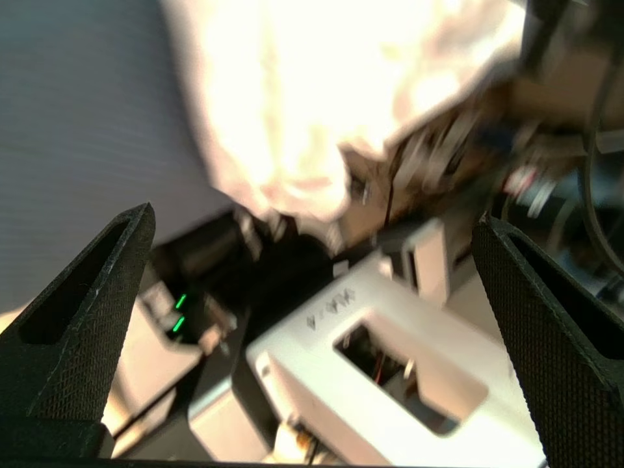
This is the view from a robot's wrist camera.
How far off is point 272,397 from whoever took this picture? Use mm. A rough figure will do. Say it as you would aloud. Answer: Four hundred fifty millimetres
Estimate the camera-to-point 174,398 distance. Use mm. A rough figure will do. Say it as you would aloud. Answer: Four hundred five millimetres
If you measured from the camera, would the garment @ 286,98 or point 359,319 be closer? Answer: The garment @ 286,98
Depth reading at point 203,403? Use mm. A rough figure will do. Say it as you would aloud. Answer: Three hundred ninety-three millimetres
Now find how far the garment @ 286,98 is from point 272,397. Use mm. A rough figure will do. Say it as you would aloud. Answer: Three hundred sixteen millimetres
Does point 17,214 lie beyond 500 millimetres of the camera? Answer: Nope
